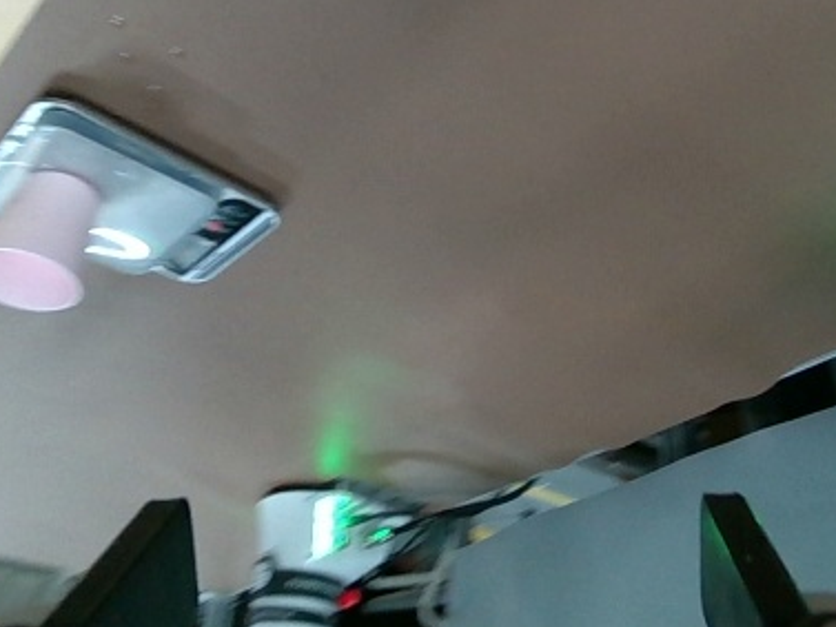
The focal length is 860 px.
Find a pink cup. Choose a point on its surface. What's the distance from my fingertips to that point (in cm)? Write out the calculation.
Where the fingertips would meet: at (449, 506), depth ≈ 16.4 cm
Pink cup: at (25, 262), depth ≈ 58.1 cm
Forward = object depth - fingertip depth = 58.1 - 16.4 = 41.7 cm
Right of the fingertips ≈ -31.7 cm
Down from the fingertips ≈ -1.3 cm
Distance = √(forward² + right² + down²) = √(41.7² + (-31.7)² + (-1.3)²) = 52.4 cm
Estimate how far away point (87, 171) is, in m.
0.643
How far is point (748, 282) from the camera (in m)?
0.827
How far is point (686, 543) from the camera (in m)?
1.695
